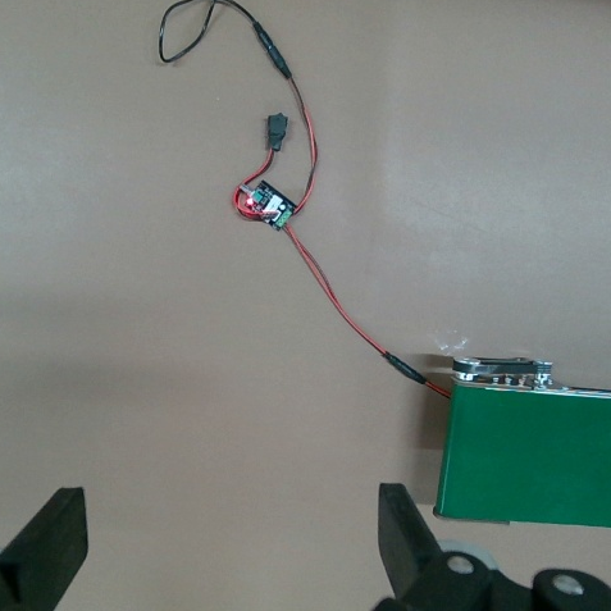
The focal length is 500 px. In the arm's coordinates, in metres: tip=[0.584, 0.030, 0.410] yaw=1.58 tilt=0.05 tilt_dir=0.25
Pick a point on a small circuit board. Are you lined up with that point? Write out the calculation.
Small circuit board: at (272, 204)
Spot straight below the gripper: (253, 313)
Offset right in the picture ≈ 0.024 m
Offset up in the picture ≈ 0.123 m
Picture right, in the arm's axes = (cos(yaw), sin(yaw)) = (cos(1.58), sin(1.58)) = (-0.009, 1.000)
Picture up, in the arm's axes = (-sin(yaw), cos(yaw)) = (-1.000, -0.009)
Move = offset right × picture right + offset up × picture up = 0.024 × (-0.009, 1.000) + 0.123 × (-1.000, -0.009) = (-0.123, 0.023) m
New position = tip + move = (0.584, 0.030) + (-0.123, 0.023) = (0.461, 0.053) m
Length of the move = √((-0.123)² + 0.023²) = 0.125 m
Lined up (within 0.02 m)? 0.125 ≥ 0.02, so no
